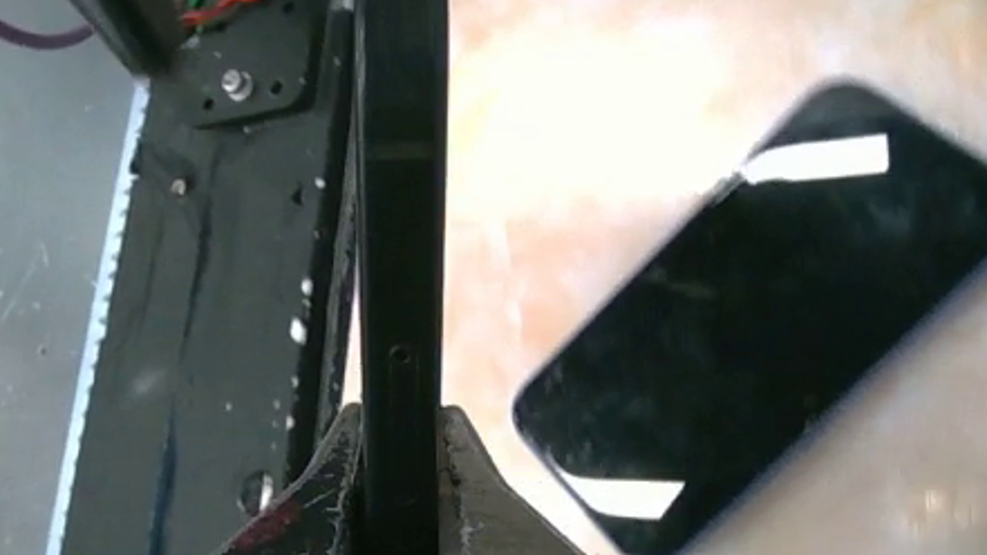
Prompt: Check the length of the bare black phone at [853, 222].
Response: 14.5 centimeters

